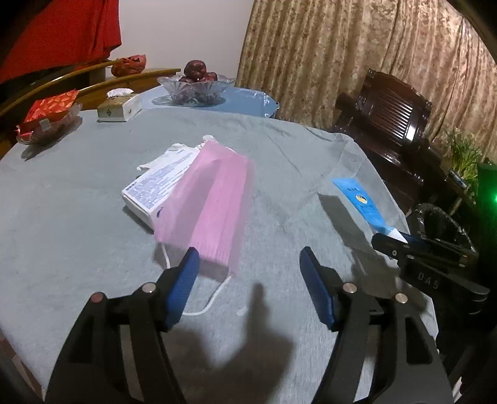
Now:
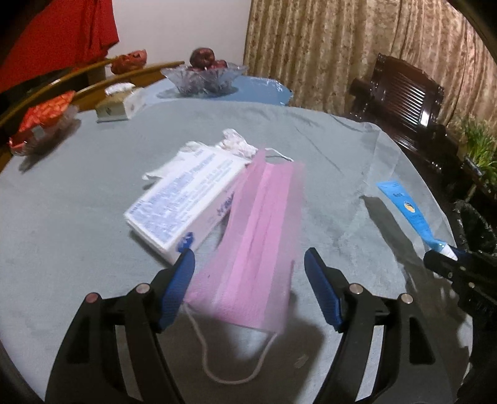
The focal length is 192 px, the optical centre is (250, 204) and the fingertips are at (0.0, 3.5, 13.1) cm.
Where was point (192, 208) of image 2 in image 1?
[170, 188]
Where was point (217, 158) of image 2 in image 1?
[194, 156]
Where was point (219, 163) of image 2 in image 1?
[194, 159]
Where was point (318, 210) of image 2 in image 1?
[269, 199]
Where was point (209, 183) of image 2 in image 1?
[184, 172]
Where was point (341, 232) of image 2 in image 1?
[287, 217]
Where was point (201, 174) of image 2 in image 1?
[180, 166]
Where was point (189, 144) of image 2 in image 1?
[175, 145]
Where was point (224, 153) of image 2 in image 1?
[199, 153]
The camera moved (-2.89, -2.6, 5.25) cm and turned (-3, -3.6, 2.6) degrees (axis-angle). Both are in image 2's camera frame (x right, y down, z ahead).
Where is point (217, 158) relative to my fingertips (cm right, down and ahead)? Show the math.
Same point in image 1: (194, 156)
Lens distortion: too large to triangulate
Depth ~ 17.3 cm
Right of the camera = (x - centre x) * depth / focal length = (217 - 250) * 17.3 / 192 = -3.0 cm
Down from the camera = (y - centre y) * depth / focal length = (158 - 204) * 17.3 / 192 = -4.1 cm
From the fingertips = (right, down, depth) - fingertips = (-3.0, -4.1, 17.3) - (0.0, 3.5, 13.1) = (-3.0, -7.6, 4.2) cm
If I closed now, would that point be between the fingertips? no
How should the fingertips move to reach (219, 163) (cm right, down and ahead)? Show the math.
Same point in image 1: (194, 159)
Lens distortion: too large to triangulate
Depth ~ 16.9 cm
Right of the camera = (x - centre x) * depth / focal length = (219 - 250) * 16.9 / 192 = -2.7 cm
Down from the camera = (y - centre y) * depth / focal length = (163 - 204) * 16.9 / 192 = -3.6 cm
From the fingertips = (right, down, depth) - fingertips = (-2.7, -3.6, 16.9) - (0.0, 3.5, 13.1) = (-2.7, -7.1, 3.8) cm
If I closed now, would that point be between the fingertips? no
